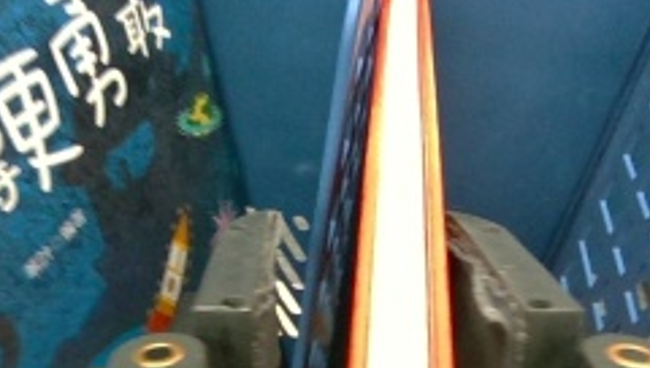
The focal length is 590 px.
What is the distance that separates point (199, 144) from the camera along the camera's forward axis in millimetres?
201

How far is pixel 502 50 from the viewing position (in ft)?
0.623

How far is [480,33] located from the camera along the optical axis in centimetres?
18.8

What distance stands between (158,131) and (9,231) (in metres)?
0.062

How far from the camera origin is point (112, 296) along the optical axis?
157mm

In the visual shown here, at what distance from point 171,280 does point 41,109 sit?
7.7 centimetres

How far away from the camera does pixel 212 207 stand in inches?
8.41

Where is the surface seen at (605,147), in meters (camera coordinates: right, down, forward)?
(0.093, -0.012, 0.199)

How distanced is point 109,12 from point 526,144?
0.140m

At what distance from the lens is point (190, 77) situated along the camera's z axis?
193 mm

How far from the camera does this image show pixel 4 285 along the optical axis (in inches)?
4.74

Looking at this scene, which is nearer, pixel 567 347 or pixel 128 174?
pixel 567 347

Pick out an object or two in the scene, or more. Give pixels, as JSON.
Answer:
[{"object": "divider", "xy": [331, 234]}, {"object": "orange book", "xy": [396, 250]}]

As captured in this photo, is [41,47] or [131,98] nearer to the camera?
[41,47]

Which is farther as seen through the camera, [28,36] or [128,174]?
[128,174]

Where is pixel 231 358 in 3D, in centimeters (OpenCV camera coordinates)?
(-1.2, 2.2, 7.1)

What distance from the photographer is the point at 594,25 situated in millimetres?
181

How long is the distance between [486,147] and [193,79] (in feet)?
0.340
